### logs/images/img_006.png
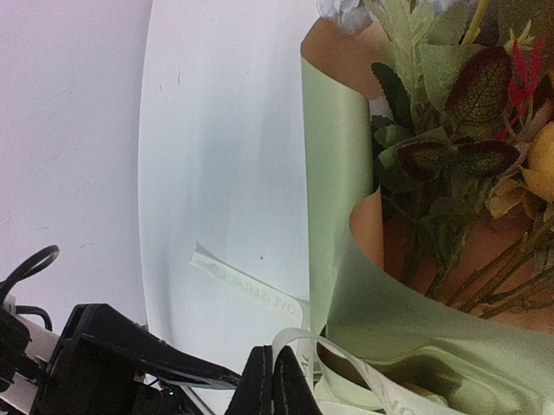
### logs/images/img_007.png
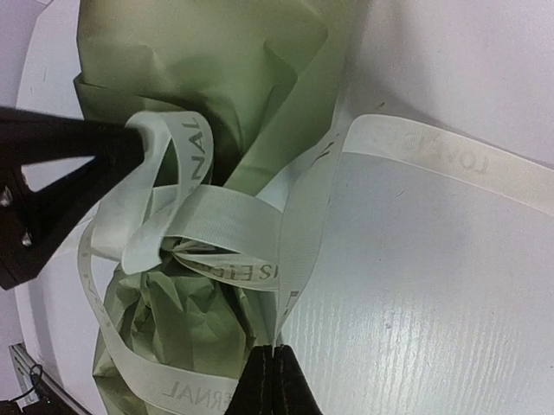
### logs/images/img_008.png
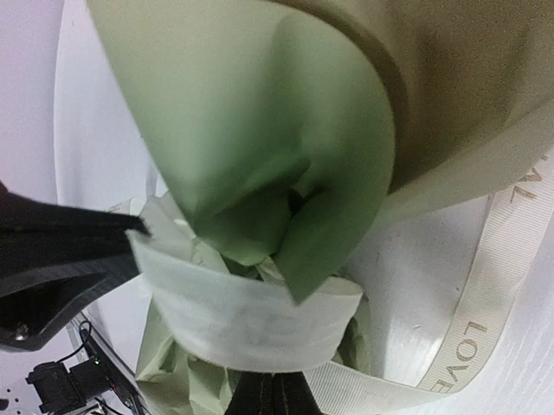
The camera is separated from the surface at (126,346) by 35.7 centimetres.
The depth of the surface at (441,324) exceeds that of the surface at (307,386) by 3.6 centimetres.
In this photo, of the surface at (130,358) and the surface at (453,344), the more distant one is the surface at (130,358).
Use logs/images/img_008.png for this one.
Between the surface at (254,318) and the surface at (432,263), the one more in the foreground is the surface at (254,318).
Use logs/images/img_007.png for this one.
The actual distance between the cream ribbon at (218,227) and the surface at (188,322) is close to 6.9 centimetres.
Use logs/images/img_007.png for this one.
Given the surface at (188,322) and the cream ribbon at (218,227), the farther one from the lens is the surface at (188,322).
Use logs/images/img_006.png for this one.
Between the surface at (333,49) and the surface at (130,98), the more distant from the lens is the surface at (130,98).
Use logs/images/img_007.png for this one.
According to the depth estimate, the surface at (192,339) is 15.2 centimetres from the camera.
